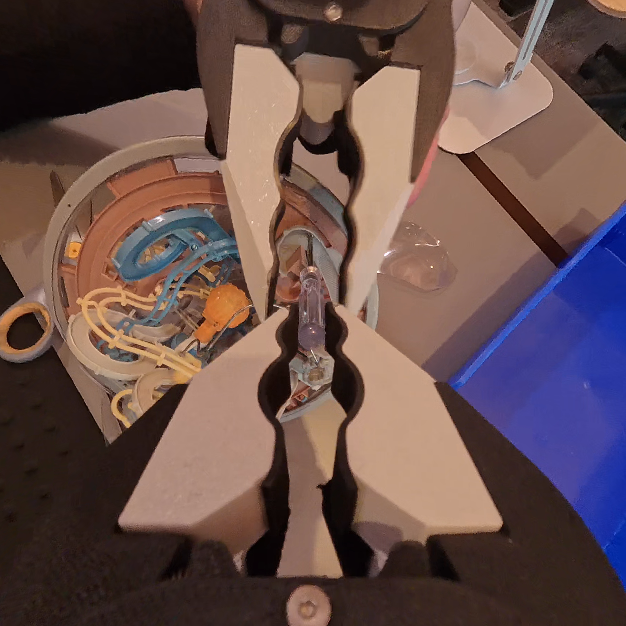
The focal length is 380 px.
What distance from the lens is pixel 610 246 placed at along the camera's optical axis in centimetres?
39.6

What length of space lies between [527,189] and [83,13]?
0.41 m

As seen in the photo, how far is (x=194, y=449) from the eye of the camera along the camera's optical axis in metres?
0.07

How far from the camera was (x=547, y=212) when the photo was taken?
1.354 ft

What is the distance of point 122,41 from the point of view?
0.26 metres

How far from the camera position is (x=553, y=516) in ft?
0.20

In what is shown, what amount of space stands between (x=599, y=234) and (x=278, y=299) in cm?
24.1

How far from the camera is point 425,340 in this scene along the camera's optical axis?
35.7cm

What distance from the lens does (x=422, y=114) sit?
15.5 centimetres

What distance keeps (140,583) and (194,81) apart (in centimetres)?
30.6

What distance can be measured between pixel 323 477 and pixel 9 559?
0.760 ft

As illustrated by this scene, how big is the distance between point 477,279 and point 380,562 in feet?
0.88

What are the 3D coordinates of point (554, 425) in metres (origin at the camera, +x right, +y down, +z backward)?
(0.218, 0.104, -0.335)

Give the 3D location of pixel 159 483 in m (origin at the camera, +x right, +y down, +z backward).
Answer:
(-0.028, 0.032, -0.067)

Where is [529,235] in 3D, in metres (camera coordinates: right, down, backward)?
(0.223, -0.075, -0.402)

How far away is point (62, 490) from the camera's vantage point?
0.903 ft

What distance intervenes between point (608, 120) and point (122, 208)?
1895 millimetres

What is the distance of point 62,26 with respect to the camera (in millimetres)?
259
